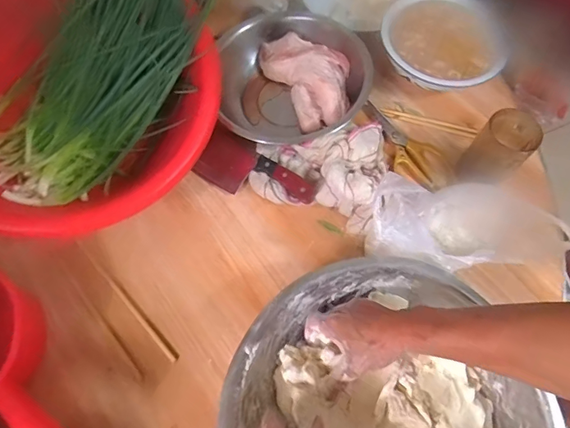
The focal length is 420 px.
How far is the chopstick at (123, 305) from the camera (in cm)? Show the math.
Endpoints: (79, 245), (176, 361)
Real size ≈ 22.0 cm
Apparent size = √((176 − 79)² + (361 − 245)²) = 151 px
Distance from the camera = focal length × real size / apparent size = 420 × 22.0 / 151 = 61.2 cm
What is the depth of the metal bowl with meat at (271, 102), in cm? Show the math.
Endpoints: (221, 78), (373, 78)
Real size ≈ 26.5 cm
Apparent size = 373 − 221 = 152 px
Distance from the camera = focal length × real size / apparent size = 420 × 26.5 / 152 = 73.2 cm
